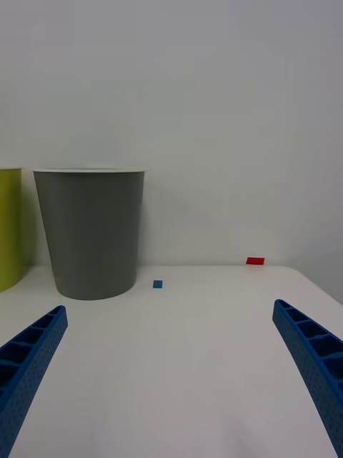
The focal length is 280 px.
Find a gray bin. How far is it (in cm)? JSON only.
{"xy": [89, 232], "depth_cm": 46.7}
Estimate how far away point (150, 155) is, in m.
0.616
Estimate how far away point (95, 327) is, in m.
0.425
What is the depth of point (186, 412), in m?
0.283
